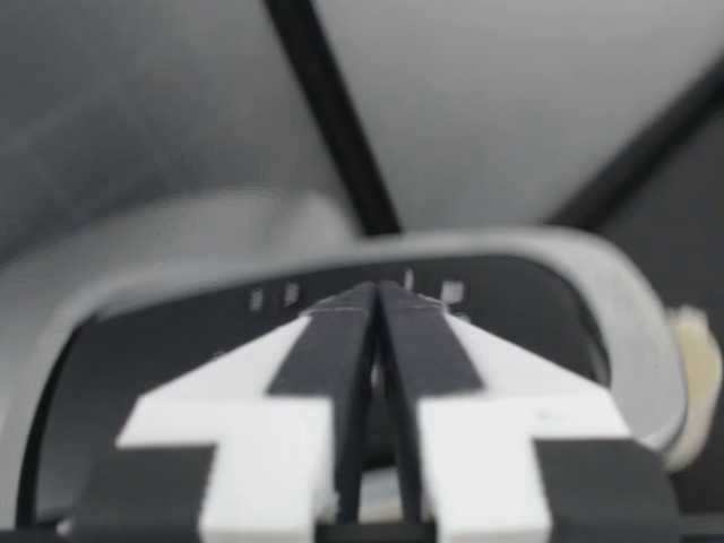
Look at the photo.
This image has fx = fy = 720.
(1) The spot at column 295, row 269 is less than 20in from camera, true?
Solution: Yep.
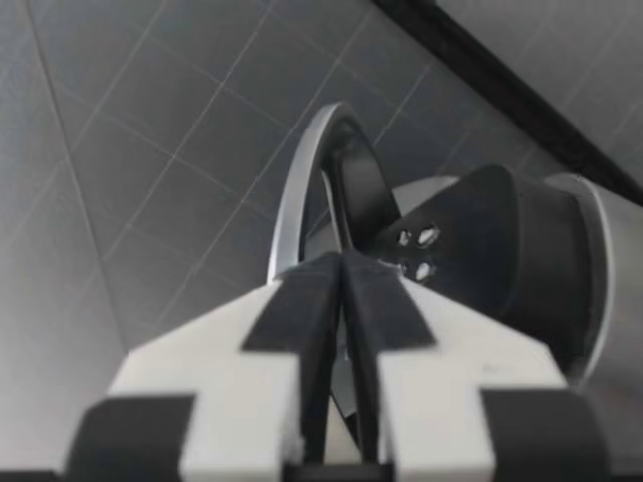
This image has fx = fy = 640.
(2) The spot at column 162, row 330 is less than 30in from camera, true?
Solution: Yep.
